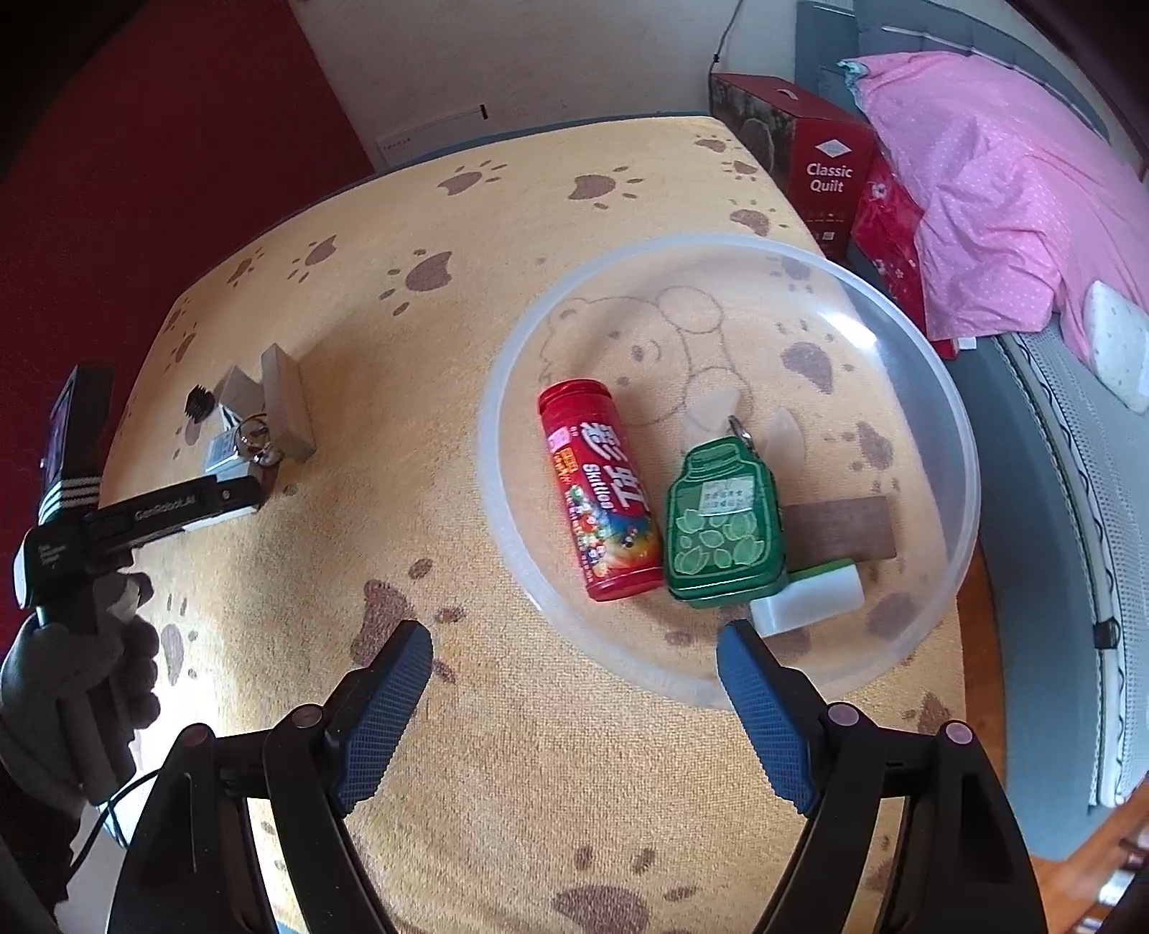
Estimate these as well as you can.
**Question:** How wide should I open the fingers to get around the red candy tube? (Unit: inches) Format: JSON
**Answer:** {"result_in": 1.2}

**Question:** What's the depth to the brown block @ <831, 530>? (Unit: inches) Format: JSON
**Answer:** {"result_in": 6.3}

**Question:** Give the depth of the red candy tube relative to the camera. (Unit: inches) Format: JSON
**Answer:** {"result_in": 6.4}

